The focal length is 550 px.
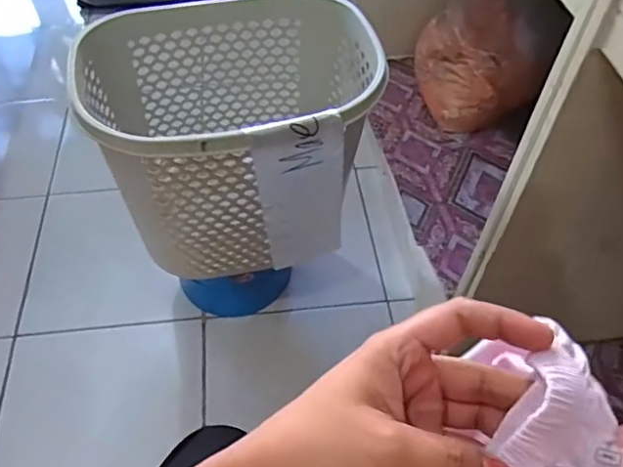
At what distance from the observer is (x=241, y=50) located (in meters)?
0.952

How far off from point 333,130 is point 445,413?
1.693 feet

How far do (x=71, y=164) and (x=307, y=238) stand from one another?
2.593 ft

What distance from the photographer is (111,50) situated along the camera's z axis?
0.836 m

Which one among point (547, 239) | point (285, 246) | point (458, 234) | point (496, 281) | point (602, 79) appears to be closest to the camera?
point (602, 79)

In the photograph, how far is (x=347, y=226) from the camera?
135.7 centimetres

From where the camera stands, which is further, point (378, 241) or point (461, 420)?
point (378, 241)

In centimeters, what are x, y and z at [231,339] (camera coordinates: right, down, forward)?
(-17.2, 22.6, 117.8)

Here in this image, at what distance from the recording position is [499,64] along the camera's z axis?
1.354 meters

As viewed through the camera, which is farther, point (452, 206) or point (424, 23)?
point (424, 23)

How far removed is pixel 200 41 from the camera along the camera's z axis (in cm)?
91.3

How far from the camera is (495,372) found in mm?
268

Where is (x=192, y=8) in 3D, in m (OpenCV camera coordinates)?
(-0.192, -0.363, 0.865)

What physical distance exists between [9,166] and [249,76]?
89.2 cm

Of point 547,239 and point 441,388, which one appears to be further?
point 547,239

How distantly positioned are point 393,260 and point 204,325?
0.438 m

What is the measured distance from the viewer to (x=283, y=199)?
33.95 inches

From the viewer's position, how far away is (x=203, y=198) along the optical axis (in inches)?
32.08

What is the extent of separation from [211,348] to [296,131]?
0.599 m

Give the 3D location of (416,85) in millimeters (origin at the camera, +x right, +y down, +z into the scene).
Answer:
(280, -399, 1489)

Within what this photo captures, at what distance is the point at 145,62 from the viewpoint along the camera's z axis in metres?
0.900

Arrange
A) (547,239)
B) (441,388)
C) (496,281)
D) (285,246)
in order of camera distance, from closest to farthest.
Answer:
(441,388), (547,239), (496,281), (285,246)

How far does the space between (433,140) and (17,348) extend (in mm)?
1071
